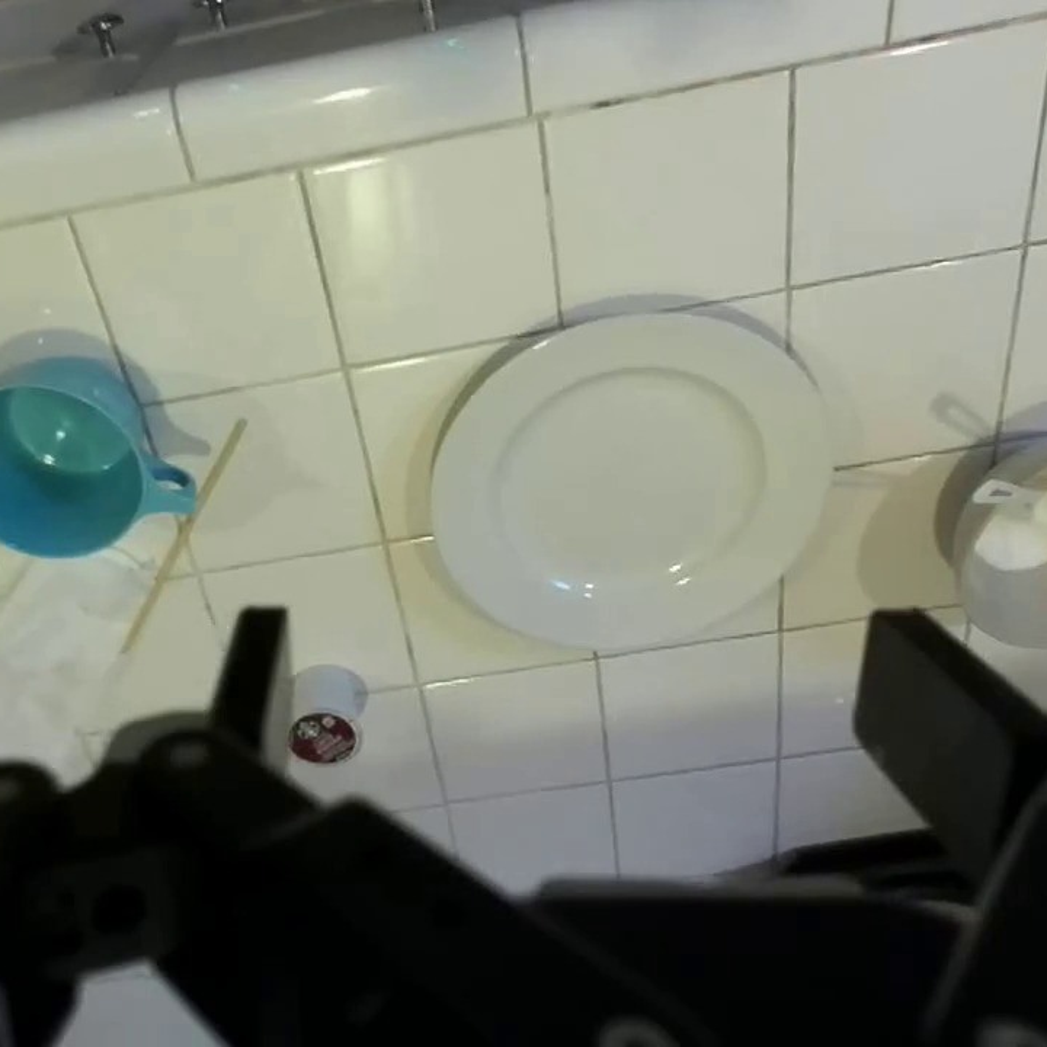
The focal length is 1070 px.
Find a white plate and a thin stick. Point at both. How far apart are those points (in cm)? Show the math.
White plate: at (634, 479), depth ≈ 58.1 cm
Thin stick: at (182, 540), depth ≈ 61.2 cm
Difference across the image ≈ 25.4 cm
Depth difference = 61.2 - 58.1 = 3.1 cm
Straight-line distance = √(difference across the image² + depth difference²) = √(25.4² + 3.1²) = 25.6 cm
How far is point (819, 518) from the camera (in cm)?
58.1
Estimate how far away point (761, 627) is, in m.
0.652
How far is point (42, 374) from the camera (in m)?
0.535
